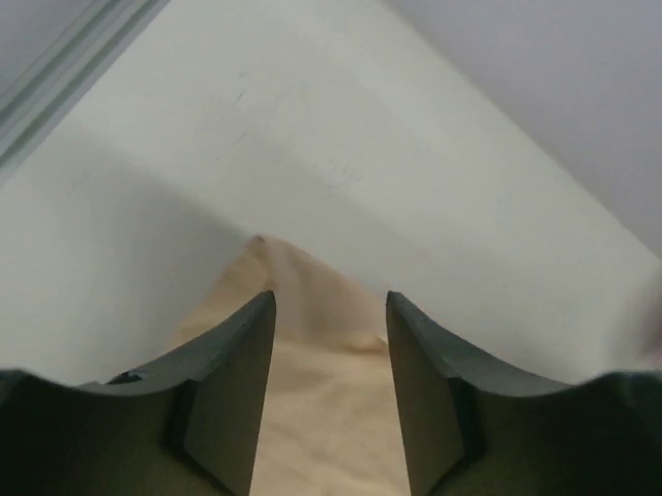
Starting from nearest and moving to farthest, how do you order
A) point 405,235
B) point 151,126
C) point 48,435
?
point 48,435 → point 151,126 → point 405,235

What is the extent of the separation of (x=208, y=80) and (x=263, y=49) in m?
0.076

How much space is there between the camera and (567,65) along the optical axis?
0.473 meters

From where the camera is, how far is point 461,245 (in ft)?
1.725

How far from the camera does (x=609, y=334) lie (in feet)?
1.910

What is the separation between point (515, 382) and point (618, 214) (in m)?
0.719

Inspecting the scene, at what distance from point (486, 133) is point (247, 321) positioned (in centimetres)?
53.4

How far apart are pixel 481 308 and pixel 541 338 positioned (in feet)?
0.341

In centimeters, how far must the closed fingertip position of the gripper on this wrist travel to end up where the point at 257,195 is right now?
32.6

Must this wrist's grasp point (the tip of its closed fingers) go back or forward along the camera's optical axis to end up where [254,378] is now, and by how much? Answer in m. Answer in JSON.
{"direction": "back", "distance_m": 0.033}

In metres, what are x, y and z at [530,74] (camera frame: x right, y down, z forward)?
(0.259, -0.228, 0.510)

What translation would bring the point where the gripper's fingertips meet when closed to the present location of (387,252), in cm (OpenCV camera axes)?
(7.5, -1.9, 34.7)

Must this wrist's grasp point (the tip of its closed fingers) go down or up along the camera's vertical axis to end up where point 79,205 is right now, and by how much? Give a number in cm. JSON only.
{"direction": "up", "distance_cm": 6.5}

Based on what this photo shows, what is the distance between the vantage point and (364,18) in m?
0.511

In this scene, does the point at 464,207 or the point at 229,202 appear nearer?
the point at 229,202

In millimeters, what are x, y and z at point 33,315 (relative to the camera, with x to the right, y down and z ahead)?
(-271, 57, 377)

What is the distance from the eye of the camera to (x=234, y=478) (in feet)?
0.311

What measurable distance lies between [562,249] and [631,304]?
153 mm

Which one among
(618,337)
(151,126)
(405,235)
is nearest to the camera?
(151,126)

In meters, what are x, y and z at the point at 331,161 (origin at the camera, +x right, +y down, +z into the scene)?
(0.005, -0.109, 0.483)

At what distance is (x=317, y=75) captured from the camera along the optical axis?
1.593 feet

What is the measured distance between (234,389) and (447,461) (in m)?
0.049

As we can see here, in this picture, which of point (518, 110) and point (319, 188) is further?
point (518, 110)

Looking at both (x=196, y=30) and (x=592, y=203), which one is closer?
(x=196, y=30)

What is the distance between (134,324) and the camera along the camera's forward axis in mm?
408

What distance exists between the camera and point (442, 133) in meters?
0.531

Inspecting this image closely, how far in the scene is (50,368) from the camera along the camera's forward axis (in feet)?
1.247
